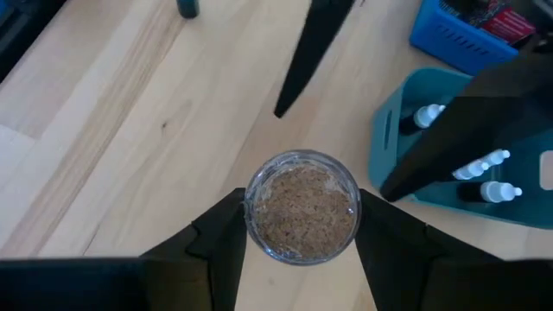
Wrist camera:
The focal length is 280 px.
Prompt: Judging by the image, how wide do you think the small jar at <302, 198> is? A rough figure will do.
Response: approximately 0.04 meters

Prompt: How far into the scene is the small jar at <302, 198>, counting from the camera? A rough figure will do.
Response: approximately 0.09 meters

